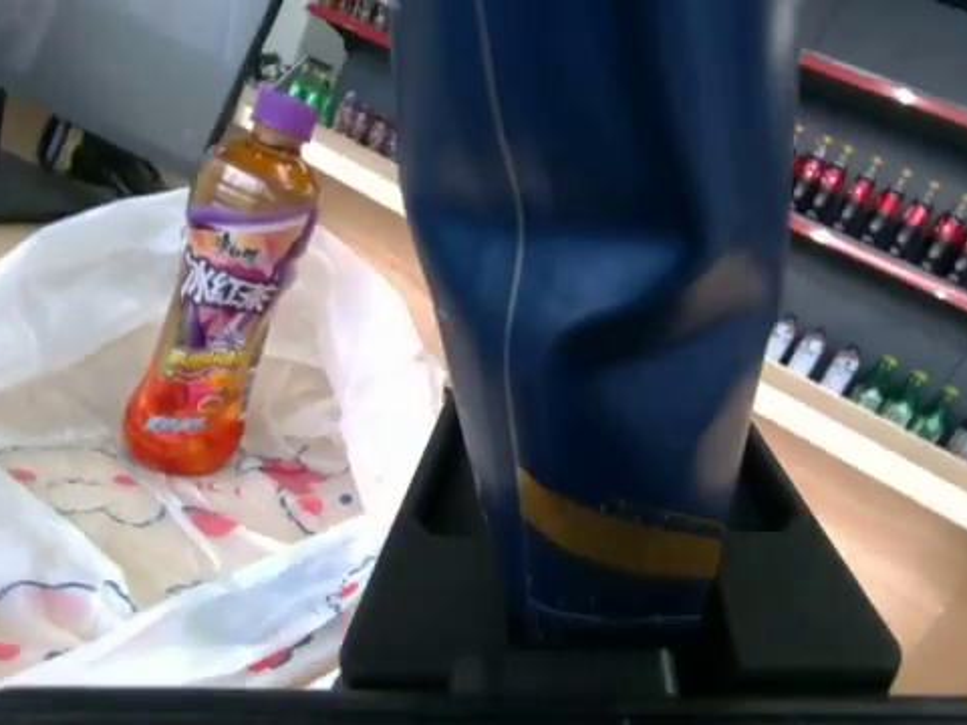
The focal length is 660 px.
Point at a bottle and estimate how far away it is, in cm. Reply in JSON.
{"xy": [250, 220], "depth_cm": 33.9}
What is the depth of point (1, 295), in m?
0.33
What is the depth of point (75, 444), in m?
0.37
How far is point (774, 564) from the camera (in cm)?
7.4
